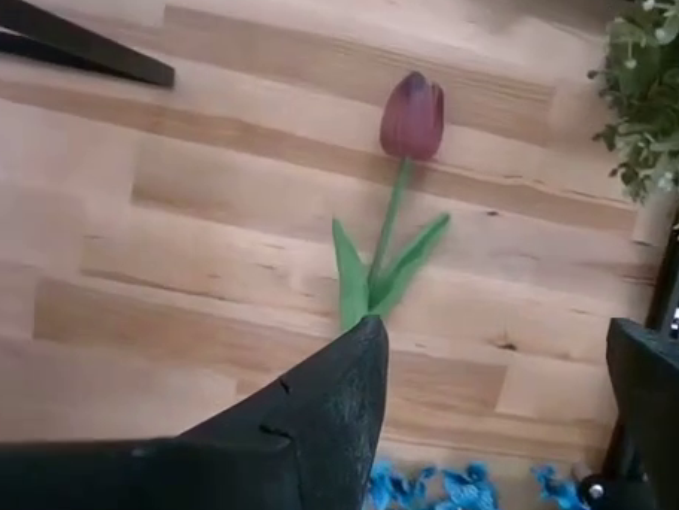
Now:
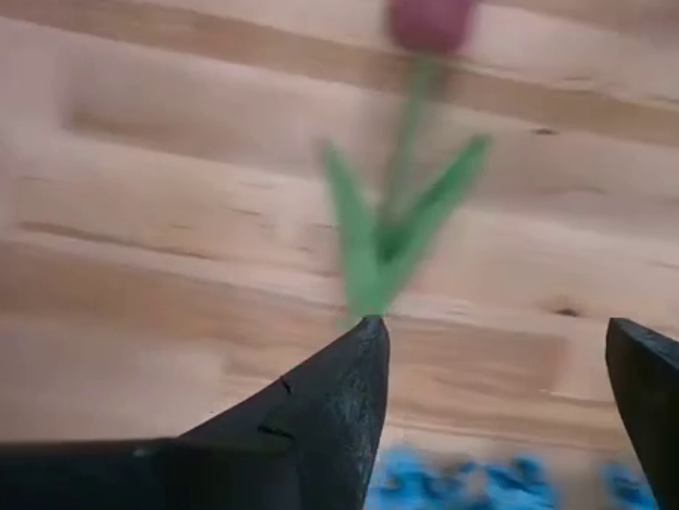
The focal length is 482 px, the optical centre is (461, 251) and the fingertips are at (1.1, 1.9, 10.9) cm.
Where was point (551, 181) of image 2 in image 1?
[496, 248]
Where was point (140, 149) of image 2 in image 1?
[187, 217]
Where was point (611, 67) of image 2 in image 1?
[536, 169]
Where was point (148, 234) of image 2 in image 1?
[186, 281]
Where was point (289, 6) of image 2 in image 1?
[310, 121]
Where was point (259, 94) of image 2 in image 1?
[283, 181]
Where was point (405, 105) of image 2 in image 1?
[391, 192]
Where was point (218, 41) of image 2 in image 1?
[257, 142]
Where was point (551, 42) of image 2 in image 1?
[496, 151]
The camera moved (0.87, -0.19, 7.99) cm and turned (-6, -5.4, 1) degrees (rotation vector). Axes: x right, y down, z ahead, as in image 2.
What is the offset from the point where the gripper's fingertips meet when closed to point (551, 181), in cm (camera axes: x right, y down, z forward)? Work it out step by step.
Same point in image 1: (496, 248)
Lens distortion: small
Corrected for the turn = (496, 248) rotated by (6, 5.4, -1) degrees = (542, 196)
Disparity in y = 196 - 181 = 15 px
Pixels from centre = 196 - 251 = -55 px
Depth = (focal length * move down - pixels from centre * move ahead) / disparity = (482 * (-0.19) - (-55) * 7.99) / 15 = (-91.58 - (-439.45)) / 15 = 347.87 / 15 = 23.2 cm
Right of the camera = (x - centre x) * depth / focal length = (551 - 461) * 23.2 / 482 = 4.3 cm
Down from the camera = (y - centre y) * depth / focal length = (181 - 251) * 23.2 / 482 = -3.4 cm
From the fingertips = (right, down, depth) - fingertips = (4.3, -3.4, 23.2) - (1.1, 1.9, 10.9) = (3.2, -5.3, 12.3) cm
Between the fingers? no
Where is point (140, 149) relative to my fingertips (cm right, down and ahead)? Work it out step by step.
Same point in image 1: (187, 217)
Lens distortion: small
Corrected for the turn = (187, 217) rotated by (6, 5.4, -1) degrees = (240, 173)
Disparity in x = 240 - 140 = 100 px
Pixels from centre = 240 - 461 = -221 px
Depth = (focal length * move right - pixels from centre * move ahead) / disparity = (482 * 0.87 - (-221) * 7.99) / 100 = (419.34 - (-1765.79)) / 100 = 2185.13 / 100 = 21.9 cm
Right of the camera: about -14.8 cm
Down from the camera: about -4.6 cm
From the fingertips = (right, down, depth) - fingertips = (-14.8, -4.6, 21.9) - (1.1, 1.9, 10.9) = (-15.9, -6.5, 11.0) cm
Between the fingers? no
